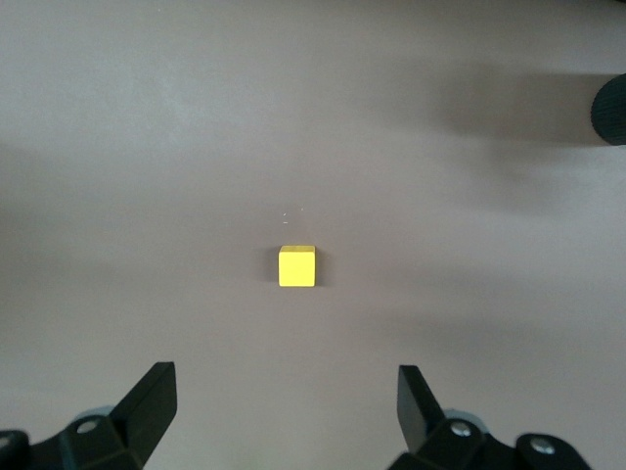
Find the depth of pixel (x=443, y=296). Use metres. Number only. 0.576
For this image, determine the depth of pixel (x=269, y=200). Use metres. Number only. 0.560
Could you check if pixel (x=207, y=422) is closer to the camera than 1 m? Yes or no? Yes.
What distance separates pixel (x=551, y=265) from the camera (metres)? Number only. 0.563
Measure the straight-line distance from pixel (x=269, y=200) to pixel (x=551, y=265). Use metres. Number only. 0.433
